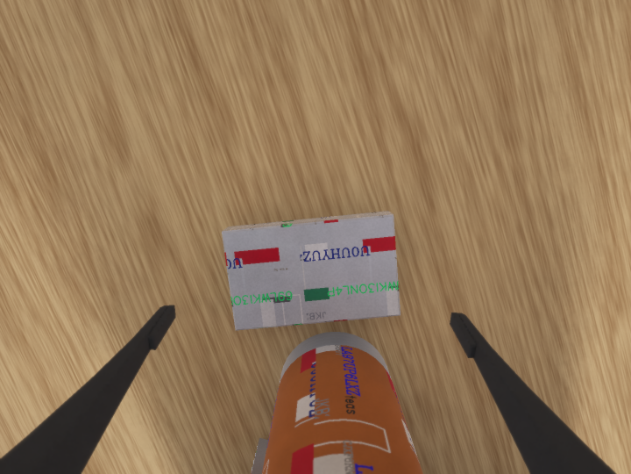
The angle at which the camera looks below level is 80°.
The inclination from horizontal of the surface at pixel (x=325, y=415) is 90°.
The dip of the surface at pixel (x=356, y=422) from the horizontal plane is 90°.
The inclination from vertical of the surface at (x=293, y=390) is 0°.
